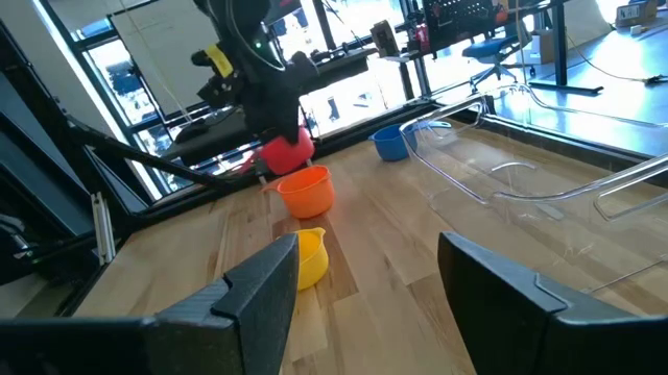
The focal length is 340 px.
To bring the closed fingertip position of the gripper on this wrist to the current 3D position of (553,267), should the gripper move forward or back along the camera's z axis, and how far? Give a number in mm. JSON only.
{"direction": "forward", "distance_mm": 187}

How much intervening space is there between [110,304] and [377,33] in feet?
9.362

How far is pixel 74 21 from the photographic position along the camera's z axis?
307.9cm

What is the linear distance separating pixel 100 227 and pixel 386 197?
22.29 inches

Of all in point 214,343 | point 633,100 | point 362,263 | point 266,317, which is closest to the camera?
point 214,343

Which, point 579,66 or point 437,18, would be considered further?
point 579,66

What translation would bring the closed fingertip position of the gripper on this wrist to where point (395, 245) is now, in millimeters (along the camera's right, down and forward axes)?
(53, 47, 288)

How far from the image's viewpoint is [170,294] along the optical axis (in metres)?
0.462

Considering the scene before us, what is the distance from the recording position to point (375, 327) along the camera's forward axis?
302 millimetres

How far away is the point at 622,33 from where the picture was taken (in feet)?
11.276

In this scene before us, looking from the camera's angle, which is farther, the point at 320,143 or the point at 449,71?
the point at 449,71

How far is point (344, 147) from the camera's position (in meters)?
0.772

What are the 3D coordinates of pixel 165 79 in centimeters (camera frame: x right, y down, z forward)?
(-170.8, -106.9, 328.4)

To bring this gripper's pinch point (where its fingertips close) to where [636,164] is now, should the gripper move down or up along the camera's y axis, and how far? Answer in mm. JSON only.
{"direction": "up", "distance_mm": 46}

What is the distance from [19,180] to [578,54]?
4.781 meters

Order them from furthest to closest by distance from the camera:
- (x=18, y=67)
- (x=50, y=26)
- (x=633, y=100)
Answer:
(x=50, y=26) → (x=633, y=100) → (x=18, y=67)

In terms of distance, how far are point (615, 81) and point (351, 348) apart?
10.771ft

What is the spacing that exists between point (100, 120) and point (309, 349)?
3.838 m

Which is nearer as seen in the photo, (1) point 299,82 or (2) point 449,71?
(1) point 299,82

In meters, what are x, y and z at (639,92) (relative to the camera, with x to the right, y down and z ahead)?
(2.059, -0.670, 2.318)

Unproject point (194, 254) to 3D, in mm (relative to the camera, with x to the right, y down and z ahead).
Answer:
(-235, 106, 545)

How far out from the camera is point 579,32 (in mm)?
3345

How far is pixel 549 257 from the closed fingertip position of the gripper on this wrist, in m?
0.270

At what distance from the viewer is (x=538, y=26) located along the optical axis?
3327 millimetres

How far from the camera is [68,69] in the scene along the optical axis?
3.070 metres

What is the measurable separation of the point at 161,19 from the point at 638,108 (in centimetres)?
381.1

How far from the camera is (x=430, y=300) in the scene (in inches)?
12.16
